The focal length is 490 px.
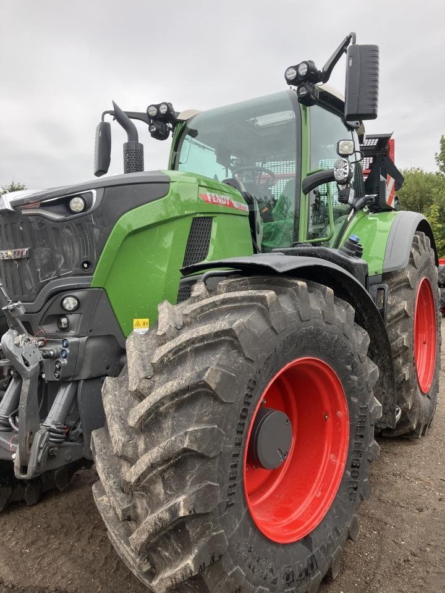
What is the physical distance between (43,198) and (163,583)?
1617 millimetres

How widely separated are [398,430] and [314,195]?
1.81m

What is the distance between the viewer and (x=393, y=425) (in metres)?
2.96

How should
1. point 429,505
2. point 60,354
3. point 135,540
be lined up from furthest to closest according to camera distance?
point 429,505 > point 60,354 > point 135,540

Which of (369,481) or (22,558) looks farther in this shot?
(369,481)

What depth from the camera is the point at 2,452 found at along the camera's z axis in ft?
6.78

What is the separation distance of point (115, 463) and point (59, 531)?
1091 mm

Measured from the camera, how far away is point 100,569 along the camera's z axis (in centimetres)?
216

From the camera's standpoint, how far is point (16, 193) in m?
2.31

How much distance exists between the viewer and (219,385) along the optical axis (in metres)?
1.58

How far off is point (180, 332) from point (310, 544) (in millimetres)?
1016

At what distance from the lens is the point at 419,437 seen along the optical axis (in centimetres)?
374

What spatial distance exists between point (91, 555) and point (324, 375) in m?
1.37

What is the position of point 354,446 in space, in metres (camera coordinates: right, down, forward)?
(0.60, 0.68, 2.22)

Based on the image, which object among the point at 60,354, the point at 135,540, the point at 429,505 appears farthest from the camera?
the point at 429,505

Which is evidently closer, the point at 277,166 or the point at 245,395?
the point at 245,395

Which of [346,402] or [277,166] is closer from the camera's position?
[346,402]

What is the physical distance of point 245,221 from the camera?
2.88 metres

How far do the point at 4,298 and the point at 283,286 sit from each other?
1.20 m

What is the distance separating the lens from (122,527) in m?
1.64

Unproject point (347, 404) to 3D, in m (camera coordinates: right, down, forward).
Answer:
(0.56, 0.49, 2.20)

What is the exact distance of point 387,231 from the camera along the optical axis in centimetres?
353

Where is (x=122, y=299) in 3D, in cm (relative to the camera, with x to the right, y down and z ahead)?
(-46, 2, 225)
